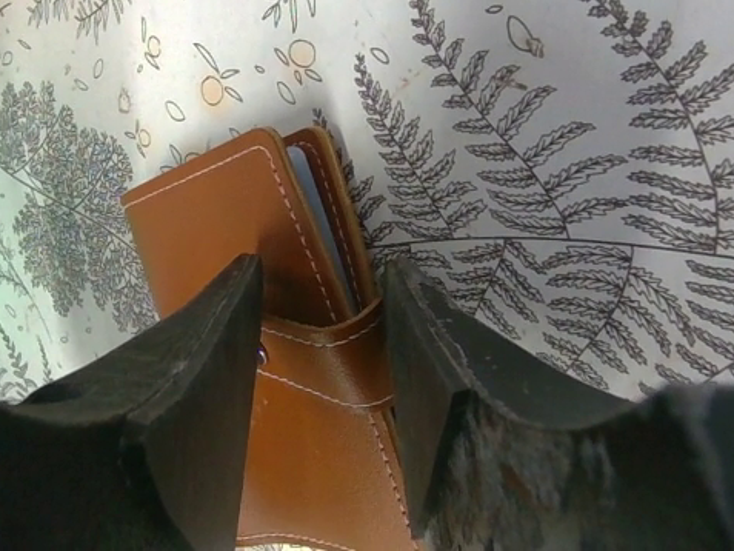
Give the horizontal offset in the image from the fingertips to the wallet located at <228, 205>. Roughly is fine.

About 2 cm left, I think.

